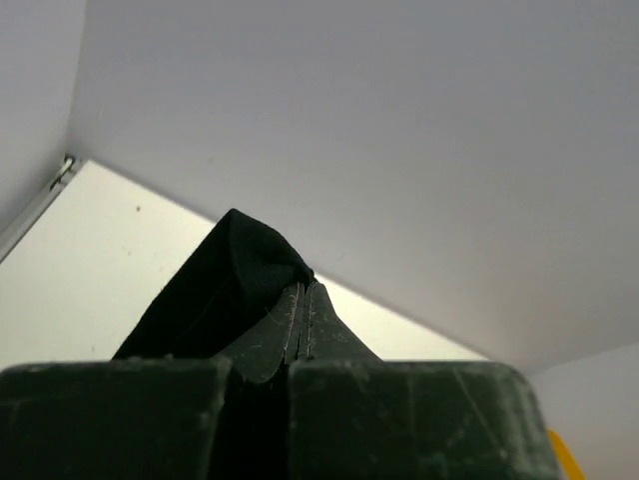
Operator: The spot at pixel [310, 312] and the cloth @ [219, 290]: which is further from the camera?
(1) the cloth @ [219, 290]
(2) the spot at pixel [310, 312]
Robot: 1
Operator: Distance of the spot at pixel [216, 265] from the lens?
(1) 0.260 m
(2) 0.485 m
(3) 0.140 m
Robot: 3
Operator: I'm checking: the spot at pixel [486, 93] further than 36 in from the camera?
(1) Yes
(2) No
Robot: 2
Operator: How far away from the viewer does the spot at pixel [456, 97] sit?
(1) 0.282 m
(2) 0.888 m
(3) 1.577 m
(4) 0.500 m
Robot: 4
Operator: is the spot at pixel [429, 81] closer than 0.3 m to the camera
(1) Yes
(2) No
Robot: 2
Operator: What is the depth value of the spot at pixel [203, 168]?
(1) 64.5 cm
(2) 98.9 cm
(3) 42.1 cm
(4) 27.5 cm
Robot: 1
